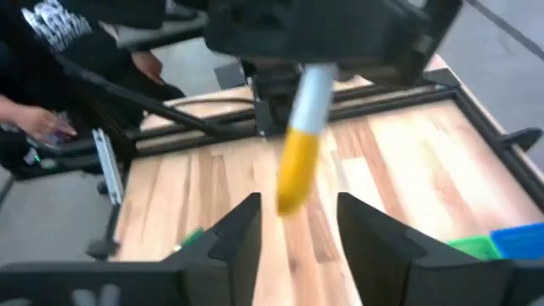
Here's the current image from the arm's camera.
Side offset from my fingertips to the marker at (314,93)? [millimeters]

The lateral shift required before the jaws line up with the marker at (314,93) is 4 mm right.

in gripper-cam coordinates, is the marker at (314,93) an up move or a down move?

For the fingers to point right at the marker at (314,93), the wrist-cam view says move up.

